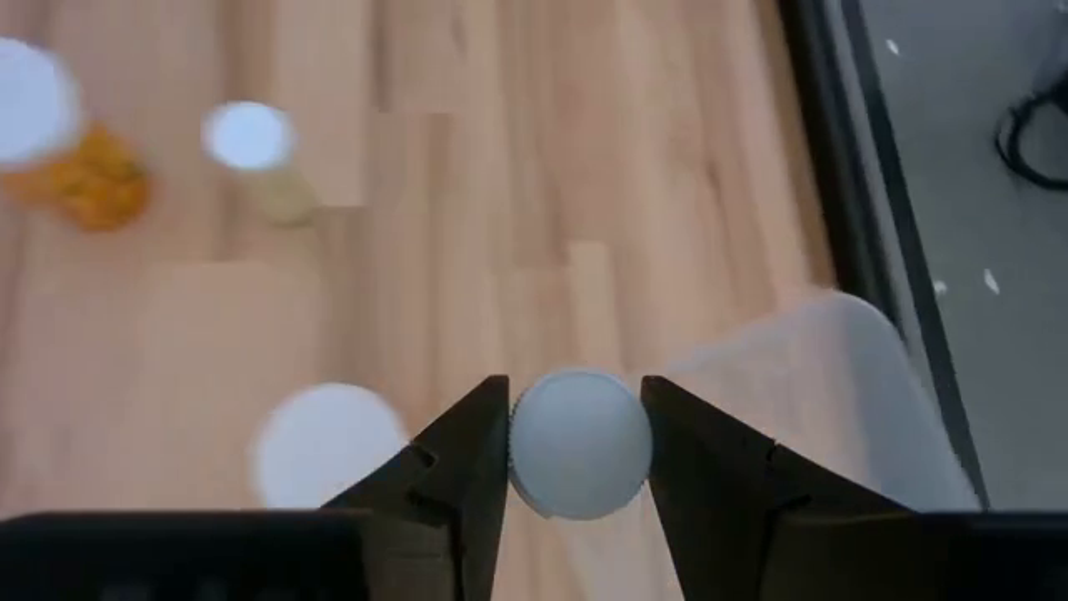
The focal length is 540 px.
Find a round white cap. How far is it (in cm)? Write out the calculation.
Location: (579, 434)
Edges: (580, 371), (580, 518)
Span in pixels = 518 − 371 = 147 px
Actual span ≈ 2.5 cm
Distance = focal length × actual span / span in pixels = 540 × 2.5 / 147 = 9.2 cm
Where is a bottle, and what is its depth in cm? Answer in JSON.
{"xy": [72, 169], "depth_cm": 19.1}
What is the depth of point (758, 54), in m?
0.333
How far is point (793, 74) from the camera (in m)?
0.335
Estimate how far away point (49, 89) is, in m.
0.176
